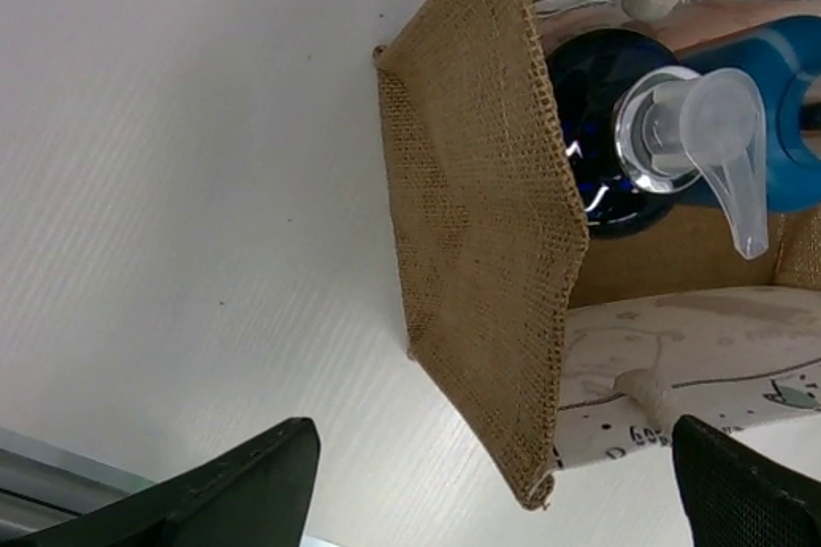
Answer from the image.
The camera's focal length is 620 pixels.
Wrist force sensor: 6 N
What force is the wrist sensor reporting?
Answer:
The wrist force sensor is reporting 6 N.
how far forward along the approach axis is the spot at <612, 138> relative to the finger tips
Measure in centimeters. No need to be exact.
Answer:
5 cm
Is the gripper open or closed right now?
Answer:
Open
fingertips—the blue bottle at <786, 59> distance (centimeters)? No need to be exact.
Answer:
13 cm
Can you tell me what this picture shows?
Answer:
A robot's gripper is above a white surface beside a brown woven fabric basket with a printed white side, which holds a dark blue bottle with a clear pump top and a lighter blue container.
Work out how far left or right the spot at <612, 138> is from the claw. Measure in centimeters. No need to be exact.
Answer:
right by 3 cm
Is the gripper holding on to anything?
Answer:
No, there is nothing held between its jaws.
